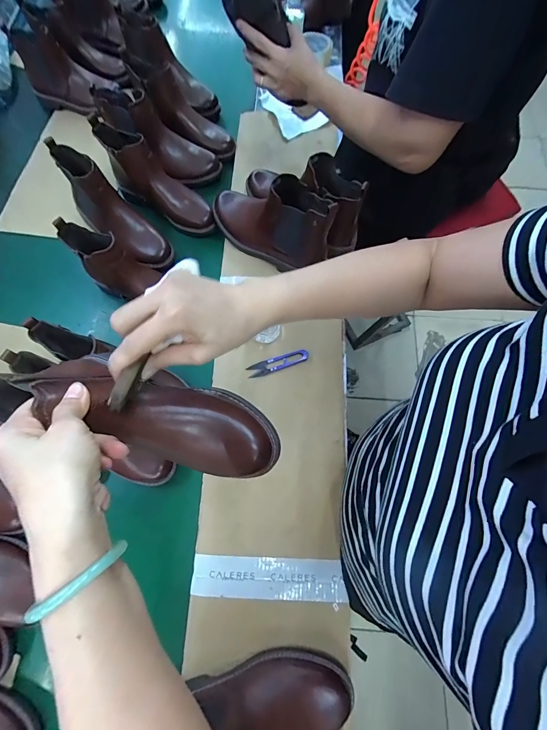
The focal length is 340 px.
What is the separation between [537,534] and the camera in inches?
6.74

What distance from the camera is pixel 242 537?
0.555m

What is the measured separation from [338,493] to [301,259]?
44.4 cm

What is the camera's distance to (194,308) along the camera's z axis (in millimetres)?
257

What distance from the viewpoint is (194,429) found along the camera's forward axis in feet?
1.133

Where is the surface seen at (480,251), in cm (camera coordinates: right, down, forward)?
(19.4, -10.6, 31.6)

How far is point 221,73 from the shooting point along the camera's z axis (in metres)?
1.184

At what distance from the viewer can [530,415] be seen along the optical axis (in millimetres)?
200

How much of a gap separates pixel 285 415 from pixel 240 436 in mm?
291

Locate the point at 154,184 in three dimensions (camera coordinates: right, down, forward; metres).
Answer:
(-0.248, -0.378, 0.706)

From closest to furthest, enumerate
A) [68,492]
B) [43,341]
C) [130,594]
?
[68,492] < [130,594] < [43,341]

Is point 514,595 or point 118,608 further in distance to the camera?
point 118,608

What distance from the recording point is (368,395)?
144.9 cm

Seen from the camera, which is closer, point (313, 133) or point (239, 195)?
point (239, 195)

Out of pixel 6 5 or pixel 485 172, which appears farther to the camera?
pixel 6 5

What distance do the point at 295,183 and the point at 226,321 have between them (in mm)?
415

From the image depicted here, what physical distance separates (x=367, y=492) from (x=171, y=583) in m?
0.451

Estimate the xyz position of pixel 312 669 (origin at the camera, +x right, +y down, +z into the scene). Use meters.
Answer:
(0.053, 0.420, 0.464)

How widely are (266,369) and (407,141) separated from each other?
0.437 m

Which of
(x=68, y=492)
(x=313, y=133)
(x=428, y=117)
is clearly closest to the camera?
(x=68, y=492)

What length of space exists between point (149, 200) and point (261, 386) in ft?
1.604

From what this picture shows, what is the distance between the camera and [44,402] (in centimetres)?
26.3

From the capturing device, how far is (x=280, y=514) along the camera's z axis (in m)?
0.577
